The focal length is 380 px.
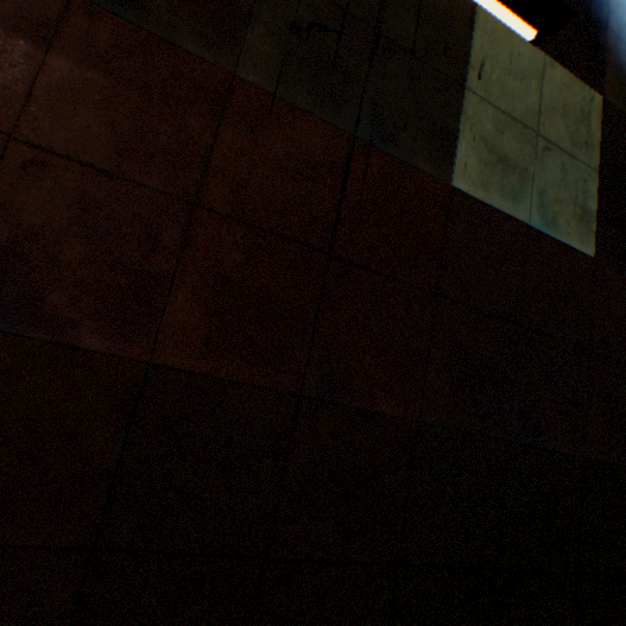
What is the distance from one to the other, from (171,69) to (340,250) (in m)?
2.45

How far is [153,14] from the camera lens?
3.47 meters

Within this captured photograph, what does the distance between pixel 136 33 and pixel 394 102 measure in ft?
9.87

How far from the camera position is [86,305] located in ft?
9.99

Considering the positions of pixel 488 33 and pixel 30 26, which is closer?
pixel 30 26

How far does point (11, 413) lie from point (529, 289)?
6.09 meters

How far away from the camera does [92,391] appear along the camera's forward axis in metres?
3.02

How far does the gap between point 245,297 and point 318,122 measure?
2183 millimetres

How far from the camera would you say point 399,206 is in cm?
463

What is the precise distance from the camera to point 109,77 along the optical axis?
10.7ft

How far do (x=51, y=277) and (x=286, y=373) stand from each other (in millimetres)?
2236

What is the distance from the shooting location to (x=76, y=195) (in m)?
3.07

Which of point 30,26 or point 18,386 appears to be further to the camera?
point 30,26

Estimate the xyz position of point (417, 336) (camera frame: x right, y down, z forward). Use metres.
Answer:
(1.22, 0.27, 4.59)

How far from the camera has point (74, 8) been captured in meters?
3.16

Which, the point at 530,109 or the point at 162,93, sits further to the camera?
the point at 530,109

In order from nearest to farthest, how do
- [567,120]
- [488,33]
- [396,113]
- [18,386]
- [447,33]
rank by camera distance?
[18,386] → [396,113] → [447,33] → [488,33] → [567,120]

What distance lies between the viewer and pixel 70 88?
310 cm

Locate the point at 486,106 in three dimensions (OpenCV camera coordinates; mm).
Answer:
(2455, -2954, 5491)

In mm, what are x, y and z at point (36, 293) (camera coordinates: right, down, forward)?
(-2217, -154, 2892)

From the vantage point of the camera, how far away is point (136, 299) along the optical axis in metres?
3.22

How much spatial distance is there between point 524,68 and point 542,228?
2.54 metres

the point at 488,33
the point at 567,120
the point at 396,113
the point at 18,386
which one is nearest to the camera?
the point at 18,386
